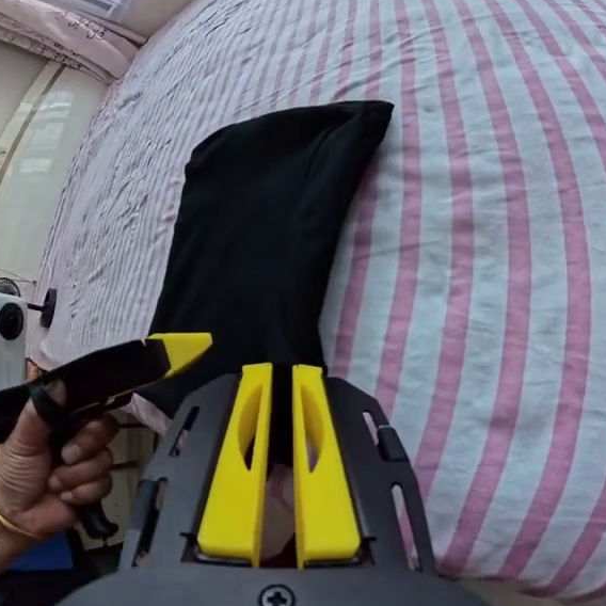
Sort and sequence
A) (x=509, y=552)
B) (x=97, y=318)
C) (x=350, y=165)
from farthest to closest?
(x=97, y=318) > (x=350, y=165) > (x=509, y=552)

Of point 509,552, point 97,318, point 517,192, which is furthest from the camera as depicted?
point 97,318

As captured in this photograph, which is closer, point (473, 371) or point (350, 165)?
point (473, 371)

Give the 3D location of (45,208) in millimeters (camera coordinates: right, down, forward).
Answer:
(-1982, -880, 1800)

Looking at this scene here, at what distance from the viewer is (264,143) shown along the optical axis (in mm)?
396

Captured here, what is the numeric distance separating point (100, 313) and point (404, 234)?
2.811 feet

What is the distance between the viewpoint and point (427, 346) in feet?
0.77

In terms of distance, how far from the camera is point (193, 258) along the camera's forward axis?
0.44 m

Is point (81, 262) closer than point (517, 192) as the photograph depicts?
No

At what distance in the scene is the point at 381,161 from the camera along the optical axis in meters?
0.32

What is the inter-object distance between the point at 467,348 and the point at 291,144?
313 millimetres

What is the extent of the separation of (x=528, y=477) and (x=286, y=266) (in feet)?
0.89

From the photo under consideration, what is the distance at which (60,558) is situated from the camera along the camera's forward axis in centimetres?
81.4

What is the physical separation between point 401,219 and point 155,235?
540 millimetres

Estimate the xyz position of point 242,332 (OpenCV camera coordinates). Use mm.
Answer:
(-67, 31, 330)

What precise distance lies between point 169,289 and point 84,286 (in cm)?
81.4

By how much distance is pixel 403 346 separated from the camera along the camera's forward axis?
246 millimetres

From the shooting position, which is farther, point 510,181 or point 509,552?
point 510,181

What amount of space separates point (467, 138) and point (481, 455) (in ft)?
0.94

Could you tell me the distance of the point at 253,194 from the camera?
0.39 metres

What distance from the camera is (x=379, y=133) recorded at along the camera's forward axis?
0.30 metres

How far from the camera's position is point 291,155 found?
1.191 ft

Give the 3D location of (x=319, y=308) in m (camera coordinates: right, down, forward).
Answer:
(0.016, 0.005, 0.292)
